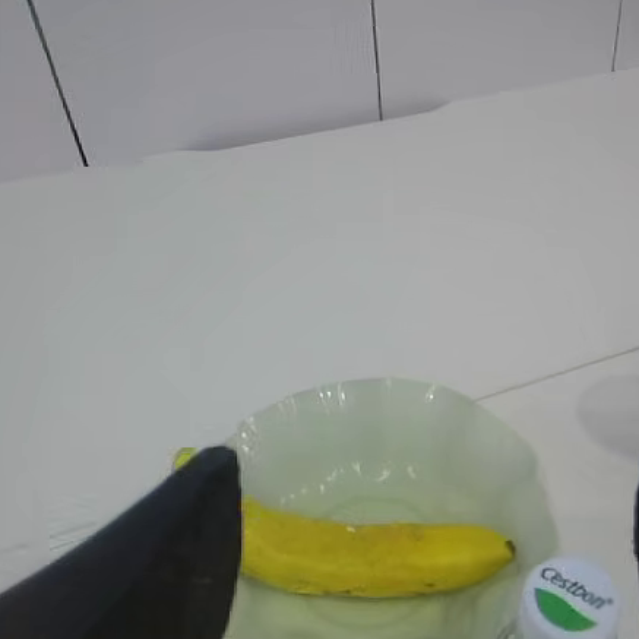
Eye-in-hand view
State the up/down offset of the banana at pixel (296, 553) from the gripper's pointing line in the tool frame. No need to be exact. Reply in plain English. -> The up/down offset of the banana at pixel (296, 553) from the tool axis, in the tool frame, is 8 inches down.
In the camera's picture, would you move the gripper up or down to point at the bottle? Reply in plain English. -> To be aimed dead at the bottle, I should move in my camera view down.
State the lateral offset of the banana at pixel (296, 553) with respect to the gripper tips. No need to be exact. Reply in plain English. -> Measured left/right from the fingertips, the banana at pixel (296, 553) sits 3 inches to the left.
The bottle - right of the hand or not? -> yes
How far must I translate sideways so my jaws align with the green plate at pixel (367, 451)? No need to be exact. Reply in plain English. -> To line the gripper up with the green plate, it needs to move 2 inches to the left.
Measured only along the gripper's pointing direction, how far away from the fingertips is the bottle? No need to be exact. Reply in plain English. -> The forward offset of the bottle from the gripper's fingertips along the gripper's pointing direction is 3 inches.
